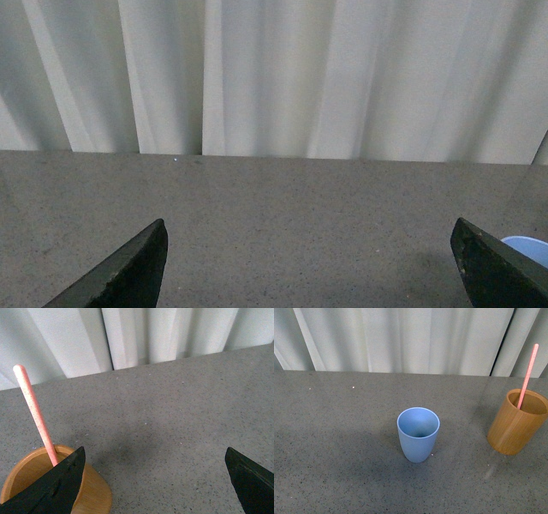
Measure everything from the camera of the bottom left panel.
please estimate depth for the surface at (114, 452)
0.317 m.
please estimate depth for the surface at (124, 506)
0.263 m.
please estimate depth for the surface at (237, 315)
0.449 m.
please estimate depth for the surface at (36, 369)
0.435 m.
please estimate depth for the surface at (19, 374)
0.154 m.
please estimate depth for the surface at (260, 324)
0.442 m.
